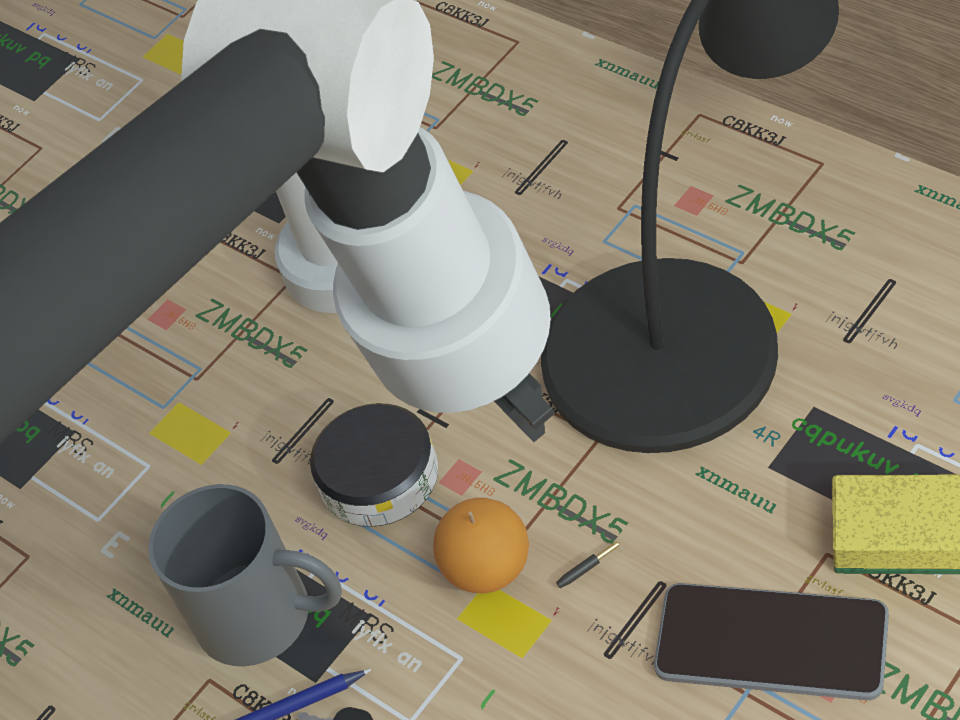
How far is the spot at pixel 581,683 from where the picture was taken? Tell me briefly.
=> The spot at pixel 581,683 is at a depth of 1.17m.
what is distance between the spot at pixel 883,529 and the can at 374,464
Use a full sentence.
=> The actual distance between the spot at pixel 883,529 and the can at 374,464 is close to 0.34m.
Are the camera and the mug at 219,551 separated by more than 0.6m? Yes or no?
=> yes
